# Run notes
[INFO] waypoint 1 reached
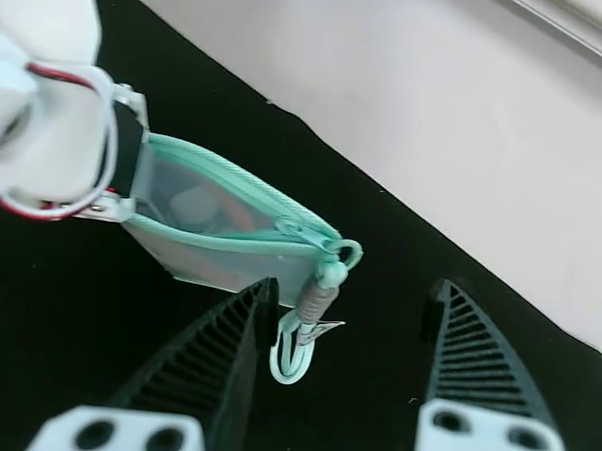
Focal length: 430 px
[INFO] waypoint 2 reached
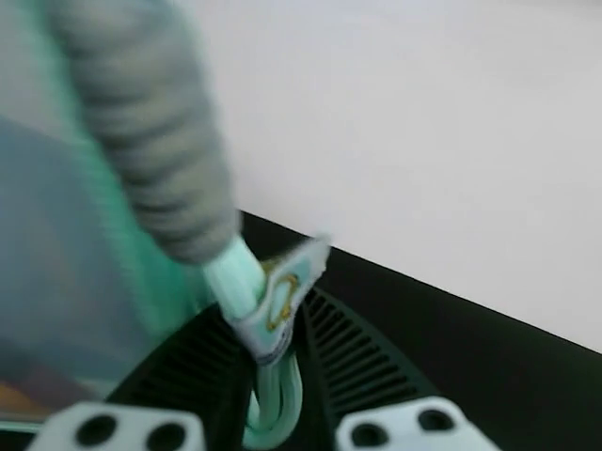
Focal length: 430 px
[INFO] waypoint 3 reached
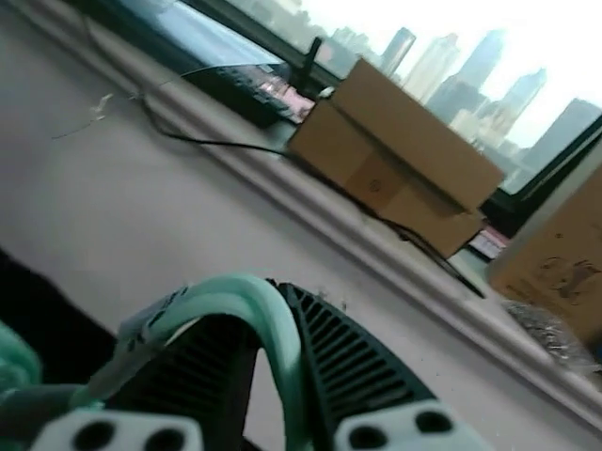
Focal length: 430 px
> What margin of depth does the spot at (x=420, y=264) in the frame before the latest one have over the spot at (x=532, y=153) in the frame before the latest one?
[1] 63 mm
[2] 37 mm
[1] 63 mm
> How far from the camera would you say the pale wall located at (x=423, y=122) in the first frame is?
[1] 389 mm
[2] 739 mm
[1] 389 mm
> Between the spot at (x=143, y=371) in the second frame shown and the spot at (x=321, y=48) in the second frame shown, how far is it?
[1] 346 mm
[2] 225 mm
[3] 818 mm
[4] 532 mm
[2] 225 mm
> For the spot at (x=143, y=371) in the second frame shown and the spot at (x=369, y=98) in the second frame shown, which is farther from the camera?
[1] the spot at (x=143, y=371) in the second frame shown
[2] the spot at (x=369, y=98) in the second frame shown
[2] the spot at (x=369, y=98) in the second frame shown
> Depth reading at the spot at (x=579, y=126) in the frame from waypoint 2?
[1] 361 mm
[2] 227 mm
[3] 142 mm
[2] 227 mm
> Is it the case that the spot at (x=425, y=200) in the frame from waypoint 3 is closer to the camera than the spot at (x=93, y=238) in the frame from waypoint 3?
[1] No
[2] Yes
[2] Yes
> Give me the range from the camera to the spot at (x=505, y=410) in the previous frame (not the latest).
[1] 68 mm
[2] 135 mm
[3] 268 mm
[3] 268 mm
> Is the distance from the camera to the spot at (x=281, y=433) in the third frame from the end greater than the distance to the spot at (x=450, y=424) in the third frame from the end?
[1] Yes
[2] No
[1] Yes
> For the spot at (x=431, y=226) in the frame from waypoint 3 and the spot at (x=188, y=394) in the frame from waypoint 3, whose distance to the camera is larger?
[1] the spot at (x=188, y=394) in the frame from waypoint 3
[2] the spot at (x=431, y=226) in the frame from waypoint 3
[2] the spot at (x=431, y=226) in the frame from waypoint 3
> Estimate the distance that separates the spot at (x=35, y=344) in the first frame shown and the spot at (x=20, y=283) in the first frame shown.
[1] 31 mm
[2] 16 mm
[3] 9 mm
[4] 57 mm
[4] 57 mm
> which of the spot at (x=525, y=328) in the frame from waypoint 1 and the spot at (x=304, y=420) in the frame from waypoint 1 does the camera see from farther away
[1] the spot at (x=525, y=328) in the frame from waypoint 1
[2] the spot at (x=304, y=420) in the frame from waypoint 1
[1] the spot at (x=525, y=328) in the frame from waypoint 1
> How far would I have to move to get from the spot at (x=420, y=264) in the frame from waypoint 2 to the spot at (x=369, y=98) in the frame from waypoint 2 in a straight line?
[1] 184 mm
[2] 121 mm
[2] 121 mm
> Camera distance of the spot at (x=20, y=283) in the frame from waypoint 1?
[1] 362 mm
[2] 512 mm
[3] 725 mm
[1] 362 mm
